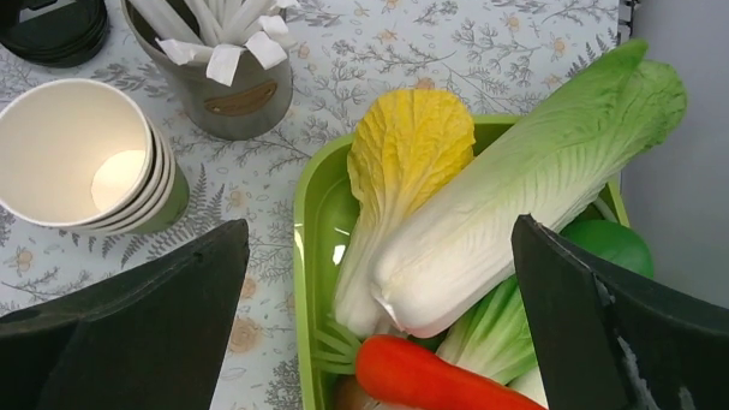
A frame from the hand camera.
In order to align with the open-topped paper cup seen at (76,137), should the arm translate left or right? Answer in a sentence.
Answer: I'm going with left.
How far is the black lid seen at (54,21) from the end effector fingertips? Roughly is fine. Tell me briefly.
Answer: approx 43 cm
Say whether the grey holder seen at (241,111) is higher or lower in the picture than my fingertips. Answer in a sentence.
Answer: The grey holder seen at (241,111) is higher in the picture.
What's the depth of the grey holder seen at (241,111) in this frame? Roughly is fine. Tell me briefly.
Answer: 38 cm from the camera.
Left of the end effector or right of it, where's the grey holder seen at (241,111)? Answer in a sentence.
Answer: It's left for the grey holder seen at (241,111).
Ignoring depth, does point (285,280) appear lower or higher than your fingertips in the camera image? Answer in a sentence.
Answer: In the camera image, point (285,280) appears lower than the fingertips.
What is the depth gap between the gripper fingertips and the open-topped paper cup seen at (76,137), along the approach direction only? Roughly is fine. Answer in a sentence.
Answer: The open-topped paper cup seen at (76,137) is 14 cm ahead.
